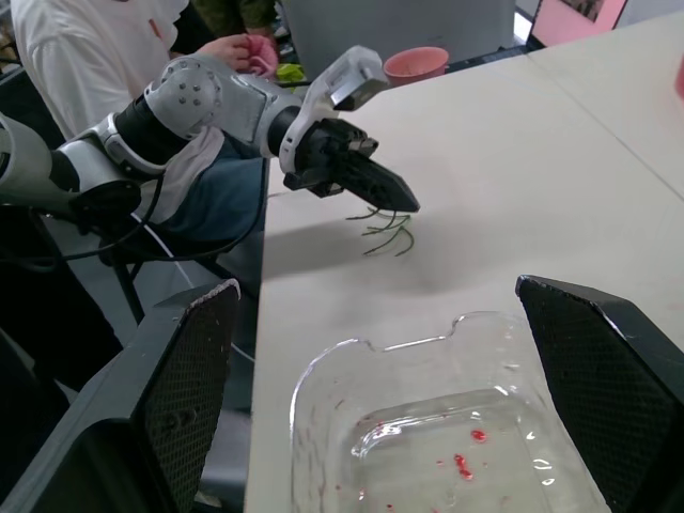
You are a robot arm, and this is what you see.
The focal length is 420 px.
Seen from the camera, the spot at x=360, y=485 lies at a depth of 27.0 centimeters.
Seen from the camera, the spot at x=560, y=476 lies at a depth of 24.4 centimeters.
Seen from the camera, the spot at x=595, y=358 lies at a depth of 7.3 centimeters.
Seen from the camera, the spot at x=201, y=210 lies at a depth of 92.0 centimeters.
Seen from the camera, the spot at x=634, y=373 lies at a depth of 6.4 centimeters.
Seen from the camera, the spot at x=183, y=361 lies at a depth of 6.9 centimeters.
